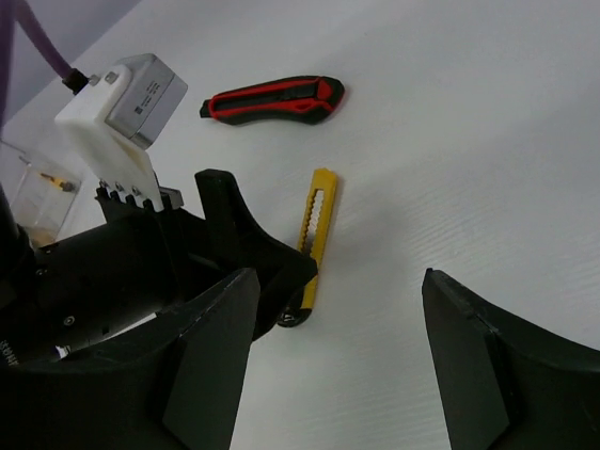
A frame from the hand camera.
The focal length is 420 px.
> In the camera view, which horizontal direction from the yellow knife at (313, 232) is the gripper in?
Right
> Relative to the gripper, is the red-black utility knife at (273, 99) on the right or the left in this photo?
Left
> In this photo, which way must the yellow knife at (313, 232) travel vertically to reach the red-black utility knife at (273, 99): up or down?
Up
